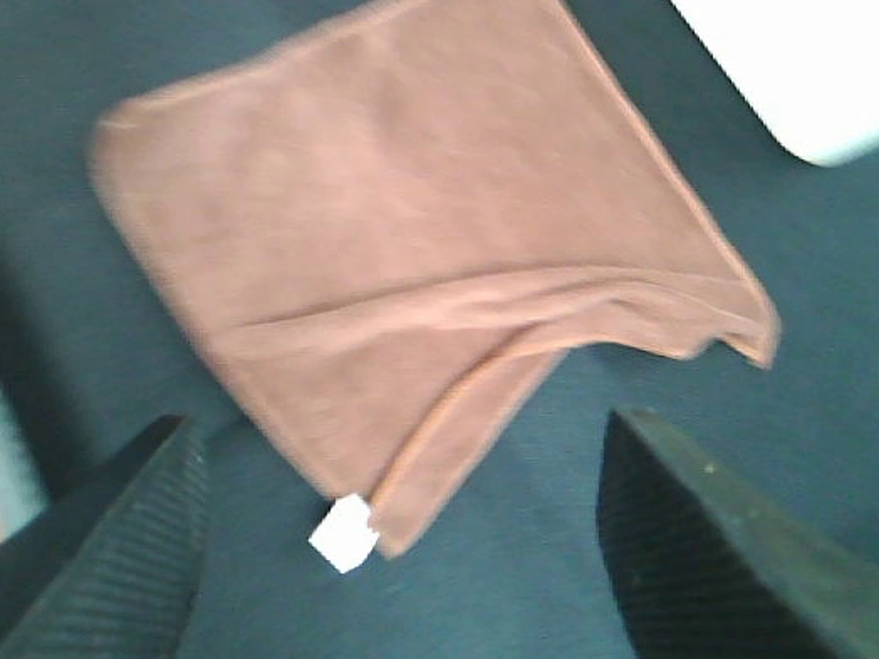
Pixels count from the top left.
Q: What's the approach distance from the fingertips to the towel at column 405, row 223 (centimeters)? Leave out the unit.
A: 38.2
